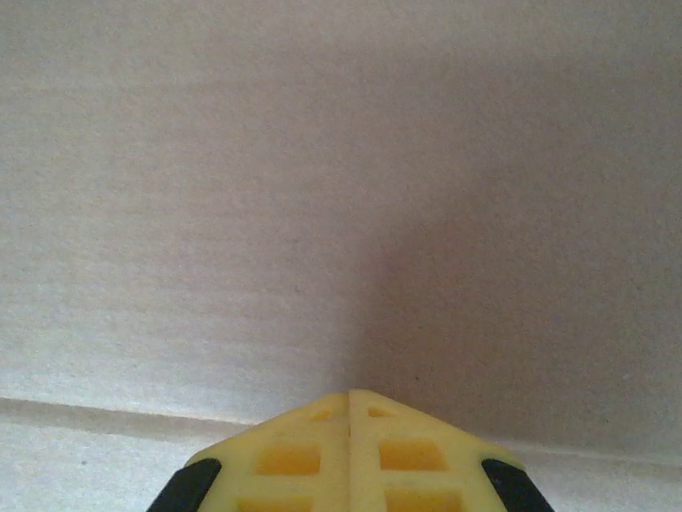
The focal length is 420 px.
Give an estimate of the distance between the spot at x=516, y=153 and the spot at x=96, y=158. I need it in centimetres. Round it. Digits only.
11

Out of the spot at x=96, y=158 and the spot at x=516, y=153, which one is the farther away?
spot at x=96, y=158

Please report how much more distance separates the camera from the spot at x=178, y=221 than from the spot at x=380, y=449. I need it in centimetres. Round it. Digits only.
5

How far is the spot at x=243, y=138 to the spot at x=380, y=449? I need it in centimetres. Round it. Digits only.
8

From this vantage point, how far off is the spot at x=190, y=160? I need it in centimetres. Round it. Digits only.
11

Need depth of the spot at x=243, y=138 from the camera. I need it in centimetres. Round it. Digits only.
11

